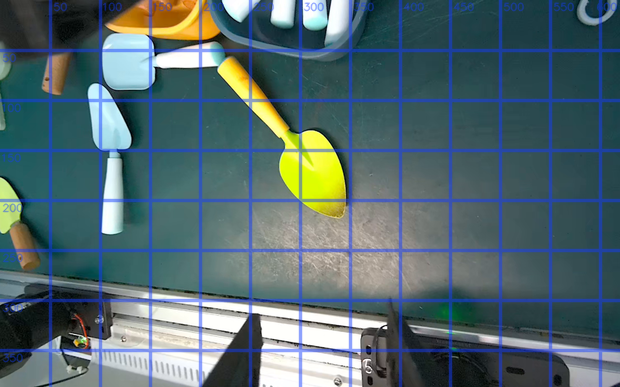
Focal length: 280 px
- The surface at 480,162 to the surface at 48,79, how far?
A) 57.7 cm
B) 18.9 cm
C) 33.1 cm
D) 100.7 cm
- A) 57.7 cm
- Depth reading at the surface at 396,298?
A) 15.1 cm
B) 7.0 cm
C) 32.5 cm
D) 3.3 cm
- C) 32.5 cm
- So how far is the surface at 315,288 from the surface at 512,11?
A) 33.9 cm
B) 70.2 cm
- A) 33.9 cm
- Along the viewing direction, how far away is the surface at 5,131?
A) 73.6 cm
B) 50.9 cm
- B) 50.9 cm
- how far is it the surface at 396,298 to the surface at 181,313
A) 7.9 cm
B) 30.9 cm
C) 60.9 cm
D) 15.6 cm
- B) 30.9 cm
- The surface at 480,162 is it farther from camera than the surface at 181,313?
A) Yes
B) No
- B) No
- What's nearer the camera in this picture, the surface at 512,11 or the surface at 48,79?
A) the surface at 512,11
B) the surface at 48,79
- A) the surface at 512,11
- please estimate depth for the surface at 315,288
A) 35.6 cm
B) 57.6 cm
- A) 35.6 cm
